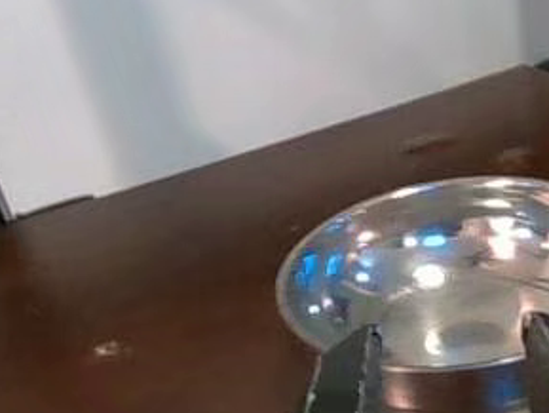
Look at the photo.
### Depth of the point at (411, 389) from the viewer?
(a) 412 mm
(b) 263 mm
b

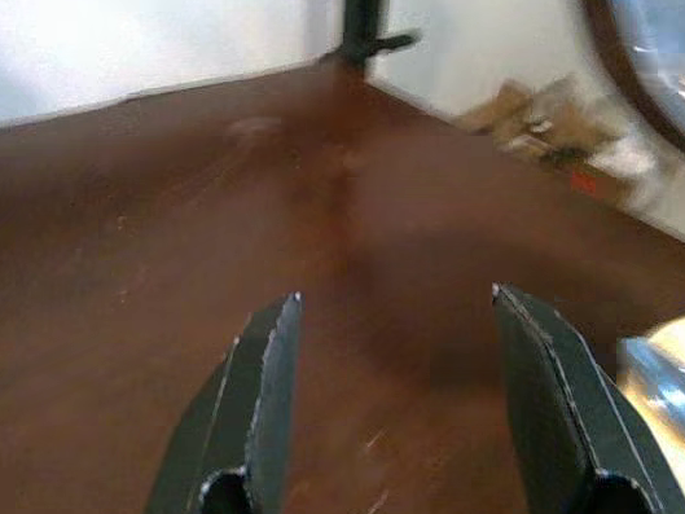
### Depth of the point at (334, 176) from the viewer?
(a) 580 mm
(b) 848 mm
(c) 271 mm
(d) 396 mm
d

